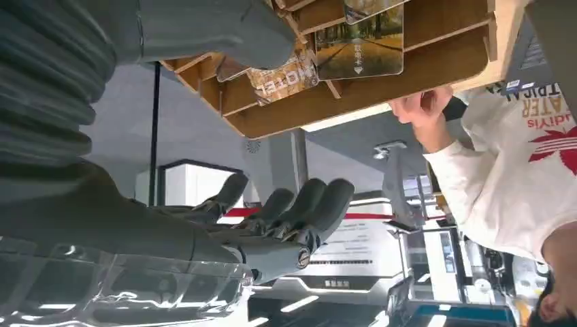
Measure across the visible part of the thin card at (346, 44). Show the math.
True size: about 5.7 cm
Endpoints: (316, 47), (403, 39)
Size in the image = sqrt((403 - 316)^2 + (47 - 39)^2) = 87 px
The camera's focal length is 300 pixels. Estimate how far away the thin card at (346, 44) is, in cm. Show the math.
Depth = focal length * true size / size in the image = 300 * 5.7 / 87 = 19.7 cm
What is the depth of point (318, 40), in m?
0.201
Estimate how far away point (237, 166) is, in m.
3.047
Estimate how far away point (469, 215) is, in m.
0.713
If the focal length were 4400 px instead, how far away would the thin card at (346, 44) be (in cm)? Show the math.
Depth = focal length * true size / size in the image = 4400 * 5.7 / 87 = 288.3 cm
